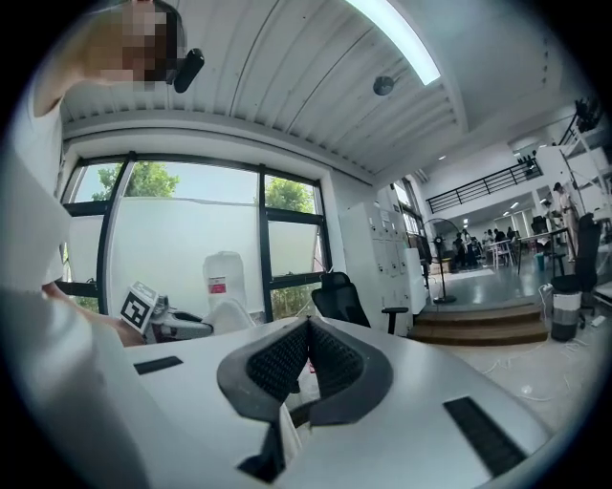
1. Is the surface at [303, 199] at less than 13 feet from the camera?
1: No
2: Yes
2
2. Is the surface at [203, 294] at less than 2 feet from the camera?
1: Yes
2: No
2
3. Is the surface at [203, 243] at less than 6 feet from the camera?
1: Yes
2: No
1
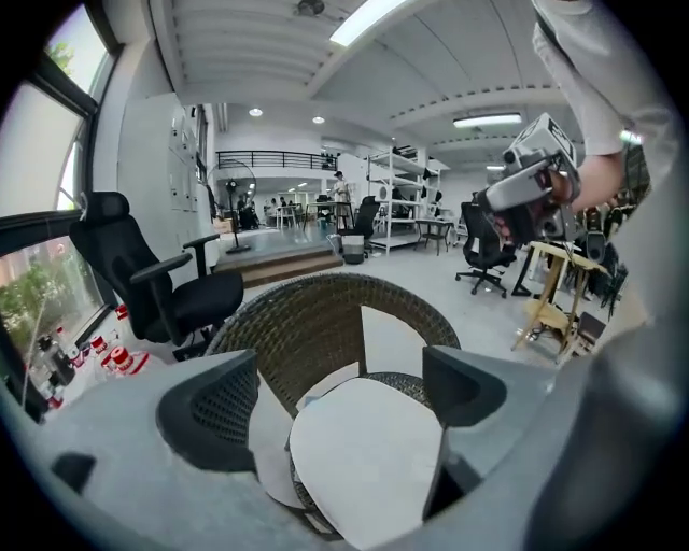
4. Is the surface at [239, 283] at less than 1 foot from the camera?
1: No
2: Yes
1
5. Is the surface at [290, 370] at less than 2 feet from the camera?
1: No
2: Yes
2
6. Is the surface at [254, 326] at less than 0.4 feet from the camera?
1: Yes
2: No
2
